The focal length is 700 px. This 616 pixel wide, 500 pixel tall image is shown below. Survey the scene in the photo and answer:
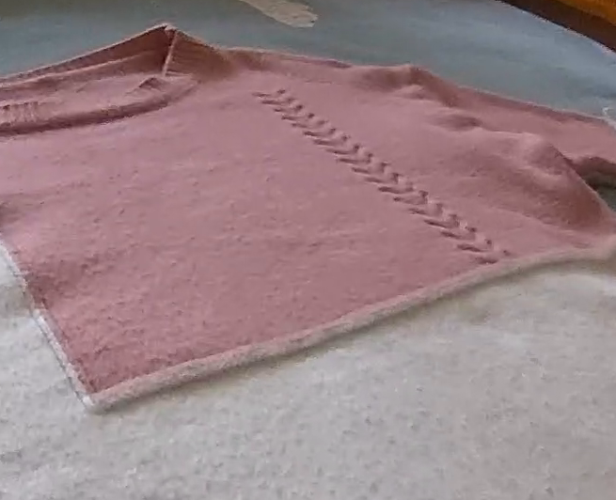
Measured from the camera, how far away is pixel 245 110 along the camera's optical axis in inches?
14.82

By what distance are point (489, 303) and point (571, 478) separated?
0.08m

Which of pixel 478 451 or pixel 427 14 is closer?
pixel 478 451

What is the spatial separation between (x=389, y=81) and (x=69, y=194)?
262 mm

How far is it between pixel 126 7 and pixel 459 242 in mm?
428

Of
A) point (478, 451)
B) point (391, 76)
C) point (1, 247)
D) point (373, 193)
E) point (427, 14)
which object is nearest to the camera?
point (478, 451)

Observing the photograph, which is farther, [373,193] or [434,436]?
[373,193]

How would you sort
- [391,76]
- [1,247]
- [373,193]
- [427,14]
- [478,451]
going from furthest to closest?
1. [427,14]
2. [391,76]
3. [373,193]
4. [1,247]
5. [478,451]

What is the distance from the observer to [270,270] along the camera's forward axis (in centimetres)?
24.6

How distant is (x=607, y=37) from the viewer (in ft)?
2.94

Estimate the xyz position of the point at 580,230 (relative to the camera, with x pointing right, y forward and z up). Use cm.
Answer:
(13.4, 32.7, 1.4)

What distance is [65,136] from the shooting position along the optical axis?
32.0 centimetres

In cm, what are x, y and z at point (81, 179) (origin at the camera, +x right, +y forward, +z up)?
(-9.4, 28.5, 3.2)

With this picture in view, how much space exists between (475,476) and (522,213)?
17.7 cm

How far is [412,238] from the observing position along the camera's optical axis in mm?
282

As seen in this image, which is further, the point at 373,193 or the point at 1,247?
the point at 373,193

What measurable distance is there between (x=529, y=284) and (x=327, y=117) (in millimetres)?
164

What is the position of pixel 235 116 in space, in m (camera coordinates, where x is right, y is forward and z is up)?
(-0.036, 0.366, 0.072)

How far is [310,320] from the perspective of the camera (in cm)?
22.4

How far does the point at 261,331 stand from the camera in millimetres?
216

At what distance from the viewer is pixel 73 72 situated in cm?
39.5

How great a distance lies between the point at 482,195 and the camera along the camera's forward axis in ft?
1.10

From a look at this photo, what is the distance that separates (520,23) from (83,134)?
2.385 feet
